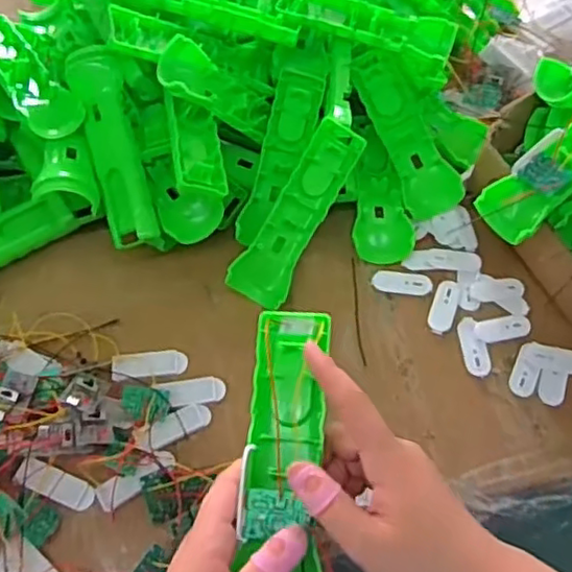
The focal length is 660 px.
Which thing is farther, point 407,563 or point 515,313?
point 515,313

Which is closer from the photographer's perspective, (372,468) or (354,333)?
(372,468)

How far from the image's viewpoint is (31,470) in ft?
1.60

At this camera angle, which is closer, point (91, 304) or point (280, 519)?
point (280, 519)

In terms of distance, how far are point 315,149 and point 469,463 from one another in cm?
27.5

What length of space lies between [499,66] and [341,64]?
174mm

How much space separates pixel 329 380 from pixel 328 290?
0.717 ft

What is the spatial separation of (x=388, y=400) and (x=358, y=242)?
0.14 metres

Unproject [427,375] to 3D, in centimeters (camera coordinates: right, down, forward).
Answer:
(11.2, 7.0, 52.3)

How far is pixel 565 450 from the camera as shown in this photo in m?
0.49

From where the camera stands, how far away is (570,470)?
487 mm

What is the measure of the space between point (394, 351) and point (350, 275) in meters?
0.08

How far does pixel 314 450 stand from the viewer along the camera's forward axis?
371mm

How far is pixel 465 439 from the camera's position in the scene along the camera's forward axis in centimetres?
49.4

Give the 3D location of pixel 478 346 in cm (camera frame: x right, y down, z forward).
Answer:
(15.5, 4.8, 53.1)

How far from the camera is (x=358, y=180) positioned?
59.6 centimetres

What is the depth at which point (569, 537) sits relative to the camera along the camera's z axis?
0.47 m

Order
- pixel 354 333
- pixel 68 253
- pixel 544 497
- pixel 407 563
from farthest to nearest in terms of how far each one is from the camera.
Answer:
1. pixel 68 253
2. pixel 354 333
3. pixel 544 497
4. pixel 407 563

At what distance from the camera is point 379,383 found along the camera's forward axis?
521 mm

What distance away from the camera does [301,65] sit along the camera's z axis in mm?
625

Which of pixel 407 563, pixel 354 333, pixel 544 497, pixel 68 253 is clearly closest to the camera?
pixel 407 563

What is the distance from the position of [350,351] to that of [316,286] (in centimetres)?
6.4

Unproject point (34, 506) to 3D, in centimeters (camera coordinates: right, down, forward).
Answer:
(-17.7, 15.6, 47.7)
